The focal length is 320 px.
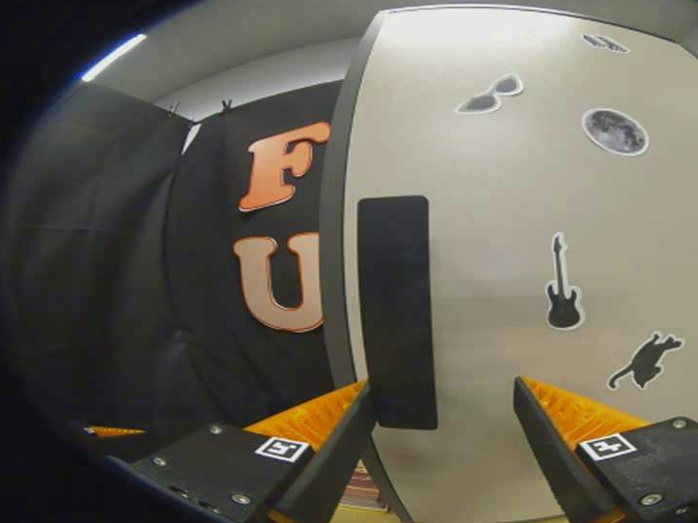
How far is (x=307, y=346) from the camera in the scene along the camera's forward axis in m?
0.84

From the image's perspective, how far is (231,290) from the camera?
87.8 cm

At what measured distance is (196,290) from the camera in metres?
0.88

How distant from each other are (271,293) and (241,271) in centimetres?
12.0

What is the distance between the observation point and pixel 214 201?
0.94 meters

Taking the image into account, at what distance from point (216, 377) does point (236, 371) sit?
8.5cm

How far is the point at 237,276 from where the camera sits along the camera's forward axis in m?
0.89

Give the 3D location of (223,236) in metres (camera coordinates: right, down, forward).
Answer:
(-0.400, -0.084, 0.907)

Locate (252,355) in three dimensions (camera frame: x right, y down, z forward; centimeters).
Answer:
(-30.5, 30.6, 85.4)

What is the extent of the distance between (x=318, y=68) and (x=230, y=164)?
0.51 m

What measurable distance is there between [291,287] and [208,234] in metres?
0.34

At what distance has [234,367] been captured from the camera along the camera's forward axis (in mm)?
854

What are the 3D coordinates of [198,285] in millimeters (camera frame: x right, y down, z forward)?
(-481, 78, 882)

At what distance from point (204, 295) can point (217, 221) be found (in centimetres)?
25.7

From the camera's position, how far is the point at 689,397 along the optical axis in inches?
4.25

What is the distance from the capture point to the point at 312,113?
918 mm

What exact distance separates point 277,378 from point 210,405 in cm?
30.2

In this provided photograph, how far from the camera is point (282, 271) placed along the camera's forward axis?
86.5 centimetres
